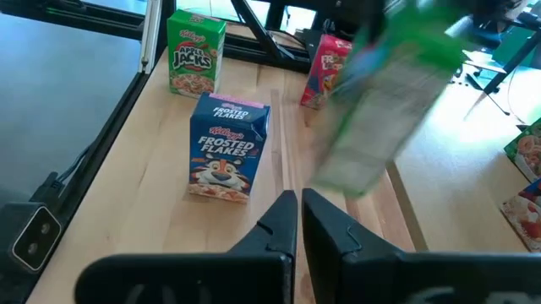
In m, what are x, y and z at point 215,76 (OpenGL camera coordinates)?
(-0.094, 0.119, -0.426)

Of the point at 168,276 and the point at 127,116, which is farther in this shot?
the point at 127,116

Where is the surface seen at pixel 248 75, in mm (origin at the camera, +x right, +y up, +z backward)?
(-53, 155, -548)

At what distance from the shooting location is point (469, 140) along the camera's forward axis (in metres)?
0.280

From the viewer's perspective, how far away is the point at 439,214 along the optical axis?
0.199 meters

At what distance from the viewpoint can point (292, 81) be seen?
57.1 cm

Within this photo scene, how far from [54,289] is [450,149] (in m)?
0.380

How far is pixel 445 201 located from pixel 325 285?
181mm

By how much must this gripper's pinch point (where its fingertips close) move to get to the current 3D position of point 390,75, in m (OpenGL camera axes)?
(0.048, 0.058, -0.030)

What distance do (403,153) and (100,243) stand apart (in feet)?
0.990

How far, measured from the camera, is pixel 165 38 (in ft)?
1.713

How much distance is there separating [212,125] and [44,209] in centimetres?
16.1

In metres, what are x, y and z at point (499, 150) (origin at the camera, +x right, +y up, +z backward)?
(0.232, 0.002, -0.282)

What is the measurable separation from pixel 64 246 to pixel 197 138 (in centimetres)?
16.4

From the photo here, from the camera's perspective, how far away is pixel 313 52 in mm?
612

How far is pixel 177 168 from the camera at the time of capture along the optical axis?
1.157ft

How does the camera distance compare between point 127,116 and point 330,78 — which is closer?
point 127,116

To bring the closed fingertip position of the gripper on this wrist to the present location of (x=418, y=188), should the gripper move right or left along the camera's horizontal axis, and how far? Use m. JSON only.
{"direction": "right", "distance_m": 0.102}

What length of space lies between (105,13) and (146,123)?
31.3 cm

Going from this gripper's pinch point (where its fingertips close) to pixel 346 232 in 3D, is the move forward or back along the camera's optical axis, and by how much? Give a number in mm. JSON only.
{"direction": "back", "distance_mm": 41}

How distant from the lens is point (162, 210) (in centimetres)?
30.9

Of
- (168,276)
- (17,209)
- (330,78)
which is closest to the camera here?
(168,276)

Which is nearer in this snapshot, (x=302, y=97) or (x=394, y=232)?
(x=394, y=232)

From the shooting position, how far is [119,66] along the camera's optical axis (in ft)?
1.554

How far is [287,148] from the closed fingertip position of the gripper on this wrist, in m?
0.319

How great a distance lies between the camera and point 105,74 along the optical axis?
0.451m

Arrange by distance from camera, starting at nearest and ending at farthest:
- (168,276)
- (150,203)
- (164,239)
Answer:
(168,276) < (164,239) < (150,203)
